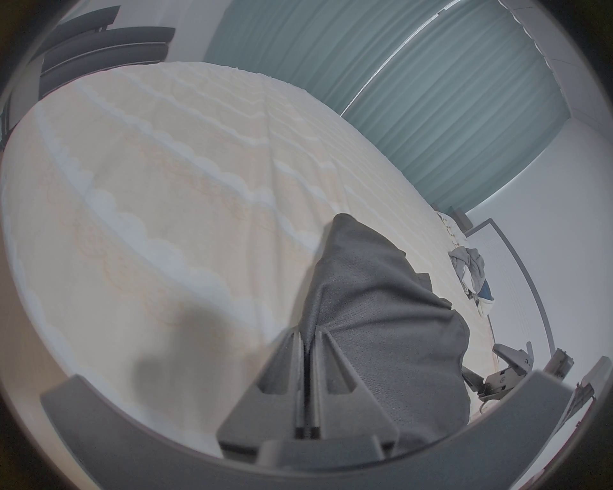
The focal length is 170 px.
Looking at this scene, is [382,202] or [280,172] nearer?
[280,172]

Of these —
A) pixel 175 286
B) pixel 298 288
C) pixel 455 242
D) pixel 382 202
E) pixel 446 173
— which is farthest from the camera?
pixel 446 173

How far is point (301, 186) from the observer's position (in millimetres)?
168

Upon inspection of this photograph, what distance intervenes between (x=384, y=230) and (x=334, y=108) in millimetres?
1510

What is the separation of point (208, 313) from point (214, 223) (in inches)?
2.05

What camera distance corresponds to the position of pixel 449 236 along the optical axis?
3.297ft

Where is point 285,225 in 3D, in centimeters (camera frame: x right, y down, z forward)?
(-1.6, -1.5, 12.6)

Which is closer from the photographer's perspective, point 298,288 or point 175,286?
point 175,286

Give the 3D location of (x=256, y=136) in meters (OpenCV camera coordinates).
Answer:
(-0.058, -0.128, 0.169)

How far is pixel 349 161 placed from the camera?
1.114ft

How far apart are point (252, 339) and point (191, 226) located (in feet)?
0.231

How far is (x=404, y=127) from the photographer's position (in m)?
1.130

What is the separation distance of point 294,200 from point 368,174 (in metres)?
0.320

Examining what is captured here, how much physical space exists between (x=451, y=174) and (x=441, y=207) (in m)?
0.397

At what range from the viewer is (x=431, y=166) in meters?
1.276

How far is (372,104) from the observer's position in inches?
42.69

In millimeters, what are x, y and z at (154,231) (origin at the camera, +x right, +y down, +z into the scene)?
(-81, -8, 69)

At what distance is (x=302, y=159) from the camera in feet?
0.663

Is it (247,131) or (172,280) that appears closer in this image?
(172,280)

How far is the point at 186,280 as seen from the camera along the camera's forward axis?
0.070m

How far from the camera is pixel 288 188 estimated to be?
15.3 centimetres

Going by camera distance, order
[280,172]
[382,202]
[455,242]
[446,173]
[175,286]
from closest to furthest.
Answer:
[175,286], [280,172], [382,202], [455,242], [446,173]

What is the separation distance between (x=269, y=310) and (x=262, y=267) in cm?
2.6
